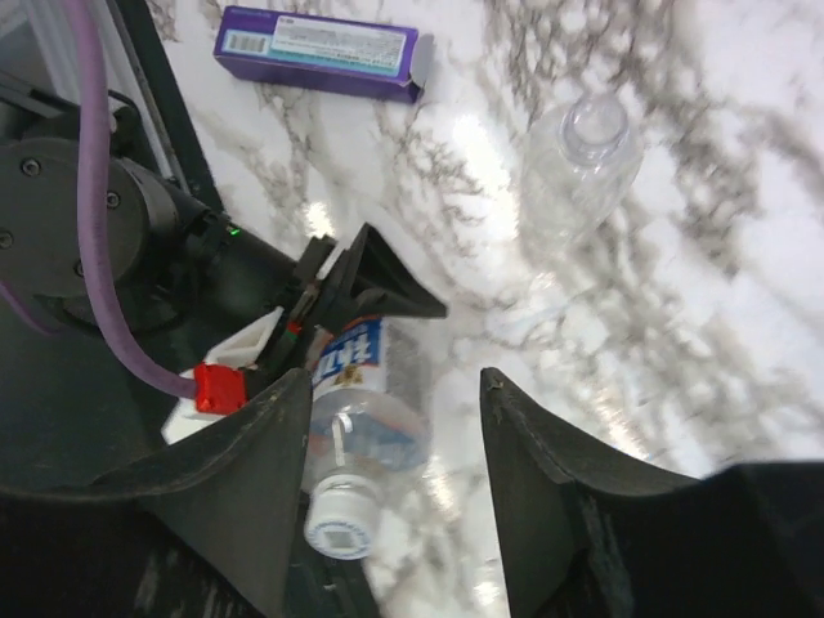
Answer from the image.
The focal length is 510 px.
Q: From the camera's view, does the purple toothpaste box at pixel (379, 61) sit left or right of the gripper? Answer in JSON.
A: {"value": "left"}
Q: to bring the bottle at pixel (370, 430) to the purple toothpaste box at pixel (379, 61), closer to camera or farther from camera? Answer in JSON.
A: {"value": "farther"}
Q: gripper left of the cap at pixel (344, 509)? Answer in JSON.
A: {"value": false}
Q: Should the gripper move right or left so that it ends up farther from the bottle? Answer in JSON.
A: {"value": "right"}
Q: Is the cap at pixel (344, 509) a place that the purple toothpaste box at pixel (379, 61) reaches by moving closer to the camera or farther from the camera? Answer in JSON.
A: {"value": "closer"}
